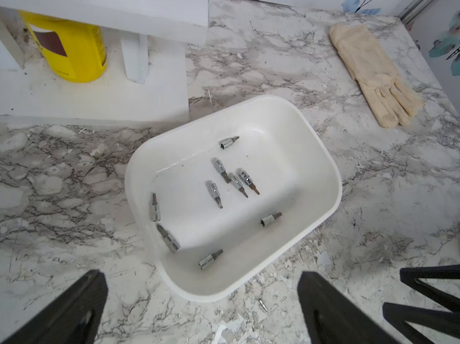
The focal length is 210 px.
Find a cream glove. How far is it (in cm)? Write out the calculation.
Pixel: (395, 102)
Opposite edges: (334, 24), (409, 123)
Apparent size = √((409 − 334)² + (123 − 24)²) = 124 px
Real size ≈ 24.5 cm
Distance = focal length × real size / apparent size = 210 × 24.5 / 124 = 41.5 cm
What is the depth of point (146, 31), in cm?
15.8
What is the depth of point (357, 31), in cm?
46.8
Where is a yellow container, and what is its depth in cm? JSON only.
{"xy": [68, 41], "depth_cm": 21.9}
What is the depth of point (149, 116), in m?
0.287
